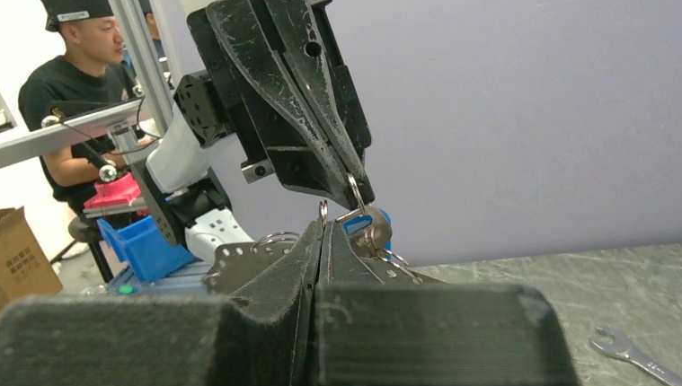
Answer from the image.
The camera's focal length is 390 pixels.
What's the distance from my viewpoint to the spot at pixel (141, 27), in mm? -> 628 mm
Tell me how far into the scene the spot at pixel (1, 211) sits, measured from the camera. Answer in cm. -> 222.5 cm
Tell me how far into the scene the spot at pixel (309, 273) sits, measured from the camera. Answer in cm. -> 9.2 cm
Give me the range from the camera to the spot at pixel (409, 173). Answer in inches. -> 26.5 in
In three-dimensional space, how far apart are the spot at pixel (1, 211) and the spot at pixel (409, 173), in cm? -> 259.2 cm
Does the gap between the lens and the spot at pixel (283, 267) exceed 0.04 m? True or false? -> true
